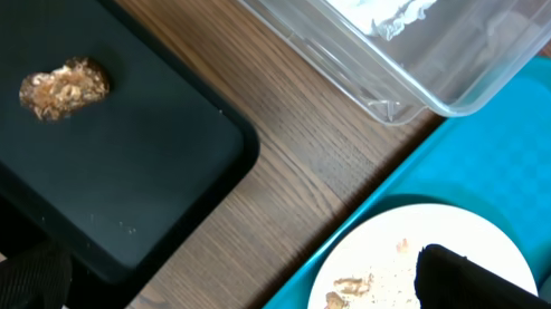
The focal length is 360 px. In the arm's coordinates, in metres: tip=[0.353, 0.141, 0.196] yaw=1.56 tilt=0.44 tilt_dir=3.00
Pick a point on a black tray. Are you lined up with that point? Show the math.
Black tray: pixel (121, 174)
Where the gripper would land: (229, 166)
Error right in the picture ≈ -0.089 m
Error up in the picture ≈ -0.007 m
Picture right, in the arm's axes = (cos(yaw), sin(yaw)) = (cos(1.56), sin(1.56)) = (0.011, 1.000)
Picture up, in the arm's axes = (-sin(yaw), cos(yaw)) = (-1.000, 0.011)
Move = error right · picture right + error up · picture up = -0.089 · (0.011, 1.000) + (-0.007) · (-1.000, 0.011) = (0.006, -0.089) m
Target = tip + move = (0.353, 0.141) + (0.006, -0.089) = (0.359, 0.052) m
Distance to move = √(0.006² + (-0.089)²) = 0.089 m
Lined up (within 0.02 m)? 0.089 ≥ 0.02, so no
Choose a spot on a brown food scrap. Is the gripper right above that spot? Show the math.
Brown food scrap: pixel (63, 90)
Where the gripper would land: (229, 166)
Error right in the picture ≈ -0.126 m
Error up in the picture ≈ 0.060 m
Picture right, in the arm's axes = (cos(yaw), sin(yaw)) = (cos(1.56), sin(1.56)) = (0.011, 1.000)
Picture up, in the arm's axes = (-sin(yaw), cos(yaw)) = (-1.000, 0.011)
Move = error right · picture right + error up · picture up = -0.126 · (0.011, 1.000) + 0.060 · (-1.000, 0.011) = (-0.061, -0.125) m
Target = tip + move = (0.353, 0.141) + (-0.061, -0.125) = (0.292, 0.016) m
Distance to move = √((-0.061)² + (-0.125)²) = 0.139 m
Lined up (within 0.02 m)? 0.139 ≥ 0.02, so no
